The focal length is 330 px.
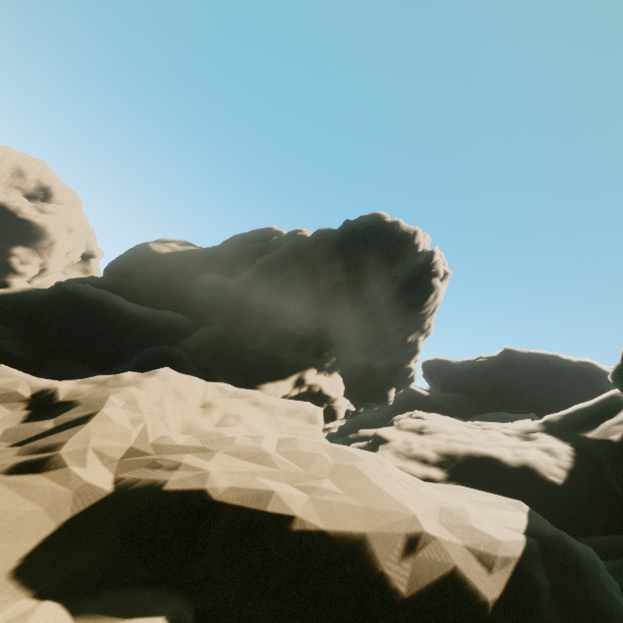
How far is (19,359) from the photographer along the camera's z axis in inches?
731

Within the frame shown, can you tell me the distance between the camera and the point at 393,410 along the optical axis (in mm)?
51326

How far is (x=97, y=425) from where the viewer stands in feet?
14.2

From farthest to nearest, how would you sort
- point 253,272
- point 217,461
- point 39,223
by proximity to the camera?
point 39,223
point 253,272
point 217,461

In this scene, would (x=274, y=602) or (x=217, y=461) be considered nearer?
(x=274, y=602)

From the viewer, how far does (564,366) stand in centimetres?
4857

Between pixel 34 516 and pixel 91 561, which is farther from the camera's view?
pixel 34 516

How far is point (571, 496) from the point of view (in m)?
20.7

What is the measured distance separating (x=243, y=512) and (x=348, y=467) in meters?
1.58

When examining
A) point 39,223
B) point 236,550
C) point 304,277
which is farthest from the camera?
point 39,223

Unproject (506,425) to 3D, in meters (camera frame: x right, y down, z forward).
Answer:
(18.91, 11.10, 31.98)

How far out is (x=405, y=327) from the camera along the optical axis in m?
38.3

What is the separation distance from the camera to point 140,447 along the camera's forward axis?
4.37 meters

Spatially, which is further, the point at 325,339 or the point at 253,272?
the point at 253,272

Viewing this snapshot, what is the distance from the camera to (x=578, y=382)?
4676 cm

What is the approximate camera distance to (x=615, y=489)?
844 inches

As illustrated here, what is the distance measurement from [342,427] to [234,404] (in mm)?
56856

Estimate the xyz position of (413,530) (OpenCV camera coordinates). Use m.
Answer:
(1.08, 2.32, 3.46)

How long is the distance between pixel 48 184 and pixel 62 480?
9611cm

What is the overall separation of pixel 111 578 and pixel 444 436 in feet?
95.6

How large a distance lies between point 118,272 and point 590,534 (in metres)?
51.6

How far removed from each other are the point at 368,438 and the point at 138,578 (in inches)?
1572

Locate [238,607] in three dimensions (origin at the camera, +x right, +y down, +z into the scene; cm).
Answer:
(-65, 263, 289)
